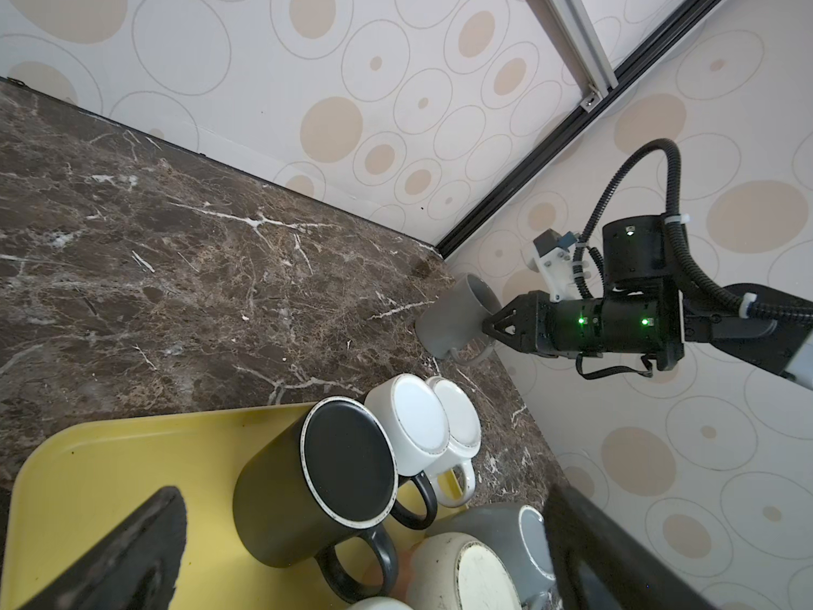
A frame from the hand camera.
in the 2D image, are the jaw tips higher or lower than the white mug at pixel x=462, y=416 Lower
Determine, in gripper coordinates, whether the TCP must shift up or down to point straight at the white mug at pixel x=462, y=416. Down
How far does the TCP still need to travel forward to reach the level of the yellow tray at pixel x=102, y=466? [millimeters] 104 millimeters
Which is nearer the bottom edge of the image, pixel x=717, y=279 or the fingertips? The fingertips
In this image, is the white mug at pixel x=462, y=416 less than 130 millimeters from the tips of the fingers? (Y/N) N
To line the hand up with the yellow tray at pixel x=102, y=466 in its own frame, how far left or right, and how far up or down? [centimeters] Left: 16.6 centimeters / down: 10.1 centimeters
